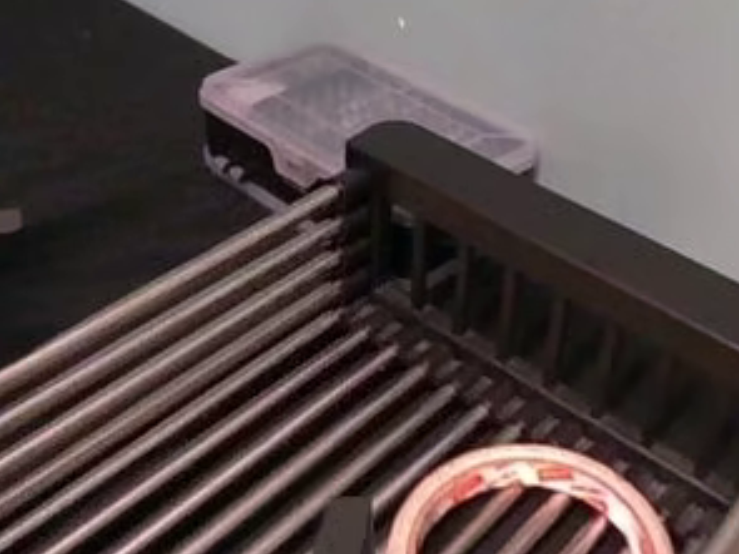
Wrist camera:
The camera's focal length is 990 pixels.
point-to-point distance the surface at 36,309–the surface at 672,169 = 284 millimeters
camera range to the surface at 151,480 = 363 millimeters
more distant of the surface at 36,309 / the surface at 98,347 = the surface at 36,309
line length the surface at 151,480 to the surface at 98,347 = 54 millimeters
